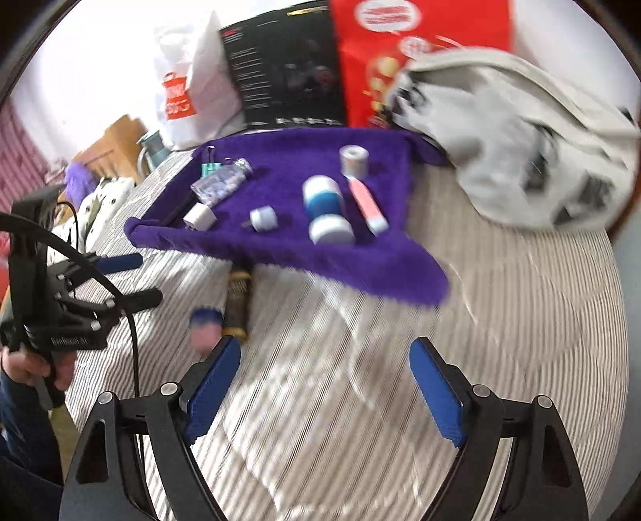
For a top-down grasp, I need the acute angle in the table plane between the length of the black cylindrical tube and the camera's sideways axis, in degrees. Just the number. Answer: 88
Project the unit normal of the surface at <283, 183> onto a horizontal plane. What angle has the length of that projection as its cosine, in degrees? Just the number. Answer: 89
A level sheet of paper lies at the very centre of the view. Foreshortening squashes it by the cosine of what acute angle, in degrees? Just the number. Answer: 36
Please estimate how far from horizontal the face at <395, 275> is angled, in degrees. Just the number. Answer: 64
